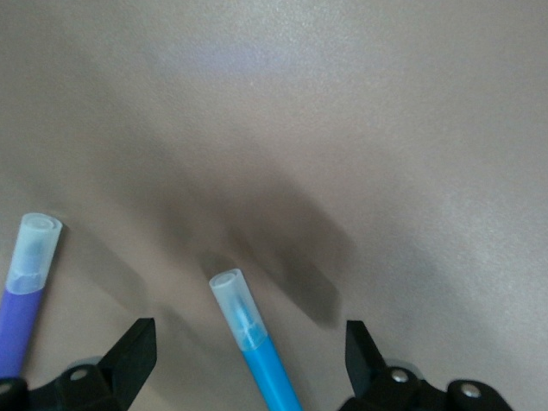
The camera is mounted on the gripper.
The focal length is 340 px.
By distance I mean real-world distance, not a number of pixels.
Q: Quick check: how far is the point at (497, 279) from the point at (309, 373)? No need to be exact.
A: 10 cm.
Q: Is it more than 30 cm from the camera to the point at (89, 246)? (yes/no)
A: No.
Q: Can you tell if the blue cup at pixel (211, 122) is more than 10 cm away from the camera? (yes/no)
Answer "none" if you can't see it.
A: none
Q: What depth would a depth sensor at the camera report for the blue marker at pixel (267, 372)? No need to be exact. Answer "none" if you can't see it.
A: 16 cm.
